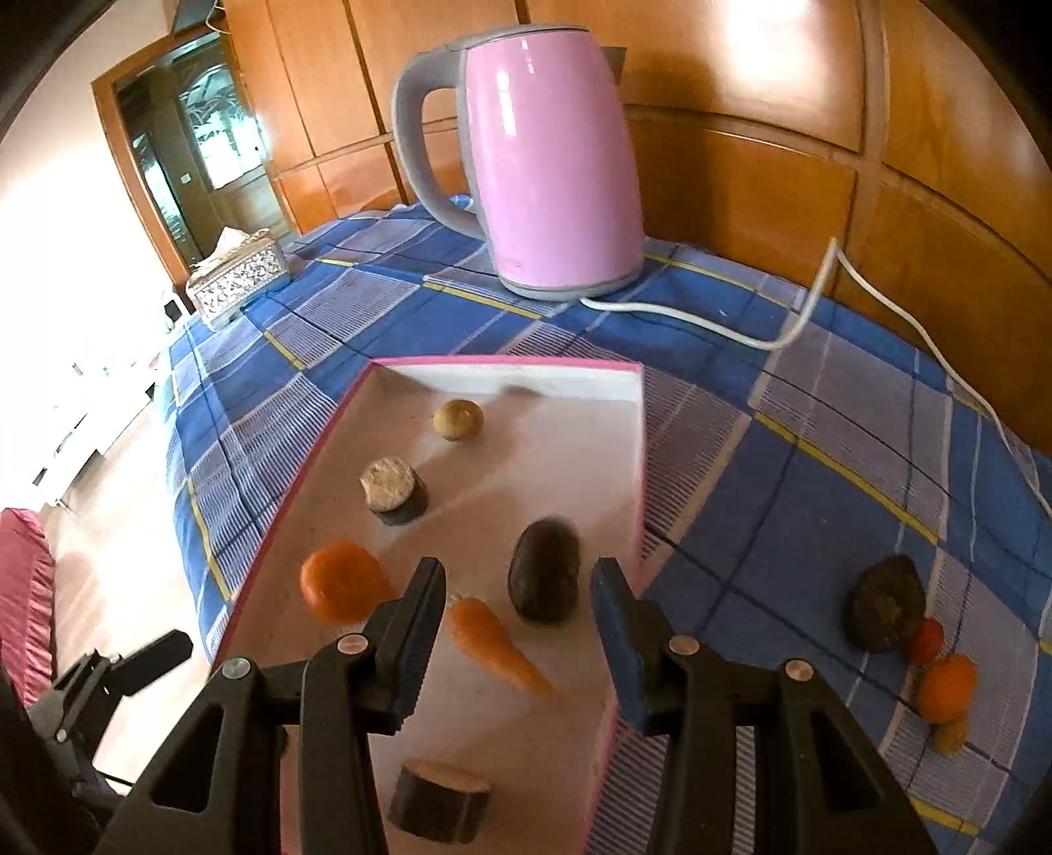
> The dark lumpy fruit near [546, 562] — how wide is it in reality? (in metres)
0.03 m
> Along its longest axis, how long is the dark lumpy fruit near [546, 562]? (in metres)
0.05 m
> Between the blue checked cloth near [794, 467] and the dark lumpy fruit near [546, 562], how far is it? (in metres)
0.16 m
